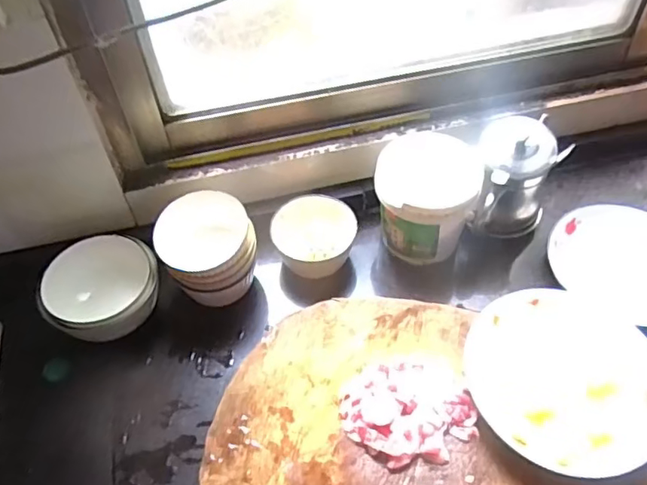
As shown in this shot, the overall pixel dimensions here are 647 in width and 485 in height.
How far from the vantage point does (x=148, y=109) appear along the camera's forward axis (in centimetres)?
66.3

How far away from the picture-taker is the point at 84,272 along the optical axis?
690mm

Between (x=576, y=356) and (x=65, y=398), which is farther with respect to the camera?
(x=65, y=398)

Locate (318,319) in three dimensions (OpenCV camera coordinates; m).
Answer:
(-0.005, 0.085, 0.613)

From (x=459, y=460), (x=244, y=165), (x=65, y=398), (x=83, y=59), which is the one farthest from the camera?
(x=244, y=165)

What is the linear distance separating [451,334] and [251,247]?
0.252 meters

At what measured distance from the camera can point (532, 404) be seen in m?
0.526

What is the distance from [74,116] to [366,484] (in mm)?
545

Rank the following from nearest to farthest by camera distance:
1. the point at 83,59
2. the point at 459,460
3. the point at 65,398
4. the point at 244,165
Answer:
1. the point at 459,460
2. the point at 83,59
3. the point at 65,398
4. the point at 244,165

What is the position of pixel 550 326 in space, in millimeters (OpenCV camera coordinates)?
(235, 87, 579)

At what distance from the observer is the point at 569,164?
851mm

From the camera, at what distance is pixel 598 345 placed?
1.847 feet

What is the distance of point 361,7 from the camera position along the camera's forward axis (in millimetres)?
987

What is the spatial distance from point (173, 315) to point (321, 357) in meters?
0.216

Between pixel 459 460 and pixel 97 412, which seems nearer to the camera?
pixel 459 460

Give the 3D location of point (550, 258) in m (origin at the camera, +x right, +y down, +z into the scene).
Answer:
(0.288, 0.021, 0.711)

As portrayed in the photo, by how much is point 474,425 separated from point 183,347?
35.0 cm

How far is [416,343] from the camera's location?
23.38 inches

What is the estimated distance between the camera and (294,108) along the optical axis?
2.797ft

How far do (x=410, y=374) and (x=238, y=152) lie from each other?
1.213 ft

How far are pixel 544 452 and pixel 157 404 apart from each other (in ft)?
1.353

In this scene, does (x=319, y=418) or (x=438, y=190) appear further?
(x=438, y=190)

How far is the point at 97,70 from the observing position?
0.595m
